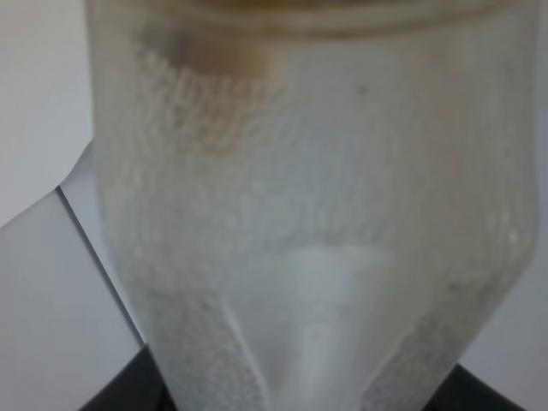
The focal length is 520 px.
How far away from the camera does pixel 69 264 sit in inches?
14.43

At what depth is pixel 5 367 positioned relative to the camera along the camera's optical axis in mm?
348

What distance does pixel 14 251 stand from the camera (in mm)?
357

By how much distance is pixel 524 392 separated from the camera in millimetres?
307

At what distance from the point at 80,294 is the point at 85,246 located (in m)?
0.033

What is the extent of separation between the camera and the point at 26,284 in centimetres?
36.7

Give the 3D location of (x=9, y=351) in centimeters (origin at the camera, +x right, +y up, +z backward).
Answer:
(-17.8, -9.7, -35.3)

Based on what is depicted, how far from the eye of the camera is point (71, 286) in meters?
0.364

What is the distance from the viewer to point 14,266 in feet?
1.199

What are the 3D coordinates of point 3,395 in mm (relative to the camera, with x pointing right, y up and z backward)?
(-176, -123, -341)

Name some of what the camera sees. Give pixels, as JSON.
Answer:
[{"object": "clear bottle", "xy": [309, 206]}]

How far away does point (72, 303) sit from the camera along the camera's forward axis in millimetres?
360
